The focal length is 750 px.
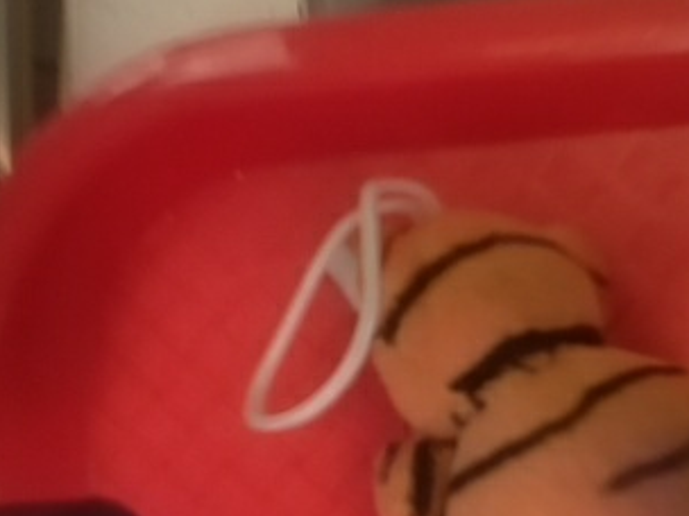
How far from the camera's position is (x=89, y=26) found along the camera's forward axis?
0.14 m

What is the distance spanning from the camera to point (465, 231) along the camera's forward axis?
8.8cm

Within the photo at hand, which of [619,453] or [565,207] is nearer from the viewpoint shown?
[619,453]

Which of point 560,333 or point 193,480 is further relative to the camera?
point 193,480

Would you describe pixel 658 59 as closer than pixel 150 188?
Yes

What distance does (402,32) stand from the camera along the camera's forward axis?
102 millimetres

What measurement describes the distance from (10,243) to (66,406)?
2.7cm

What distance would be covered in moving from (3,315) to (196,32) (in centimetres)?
5.5

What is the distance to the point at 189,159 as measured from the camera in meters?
0.12

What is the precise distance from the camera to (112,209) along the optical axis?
11.8 centimetres

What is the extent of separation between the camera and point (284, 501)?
0.377ft

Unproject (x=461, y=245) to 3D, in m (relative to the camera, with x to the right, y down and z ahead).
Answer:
(0.013, -0.001, 0.086)

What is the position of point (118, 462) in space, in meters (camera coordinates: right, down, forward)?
(-0.036, 0.032, 0.122)

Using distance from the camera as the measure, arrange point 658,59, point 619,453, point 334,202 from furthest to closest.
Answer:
point 334,202
point 658,59
point 619,453

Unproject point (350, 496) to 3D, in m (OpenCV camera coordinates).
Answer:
(0.001, 0.036, 0.112)

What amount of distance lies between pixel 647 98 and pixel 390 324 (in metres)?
0.05

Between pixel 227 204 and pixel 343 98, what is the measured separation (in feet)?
0.09

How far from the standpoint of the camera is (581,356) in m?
0.08

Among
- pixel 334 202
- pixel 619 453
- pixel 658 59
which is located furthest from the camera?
pixel 334 202

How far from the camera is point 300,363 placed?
0.12 metres

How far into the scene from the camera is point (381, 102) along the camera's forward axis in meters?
0.10
